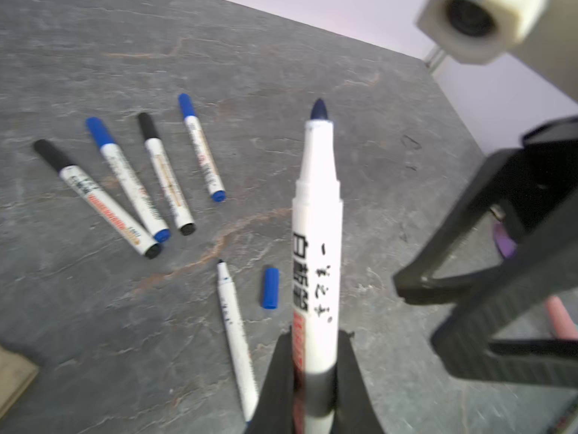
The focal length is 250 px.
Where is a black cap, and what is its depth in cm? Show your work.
Position in the image: (54, 157)
Opposite edges: (38, 140), (65, 167)
Apparent size = sqrt((65 - 38)^2 + (167 - 140)^2) = 38 px
Real size ≈ 3.2 cm
Distance = focal length * real size / apparent size = 250 * 3.2 / 38 = 21.1 cm
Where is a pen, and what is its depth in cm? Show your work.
Position in the image: (71, 174)
Opposite edges: (37, 140), (156, 255)
Apparent size = sqrt((156 - 37)^2 + (255 - 140)^2) = 165 px
Real size ≈ 13.9 cm
Distance = focal length * real size / apparent size = 250 * 13.9 / 165 = 21.1 cm
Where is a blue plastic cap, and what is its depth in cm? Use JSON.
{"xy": [97, 127], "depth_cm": 24.4}
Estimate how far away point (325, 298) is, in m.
0.068
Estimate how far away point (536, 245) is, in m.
0.071
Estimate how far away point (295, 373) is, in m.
0.073
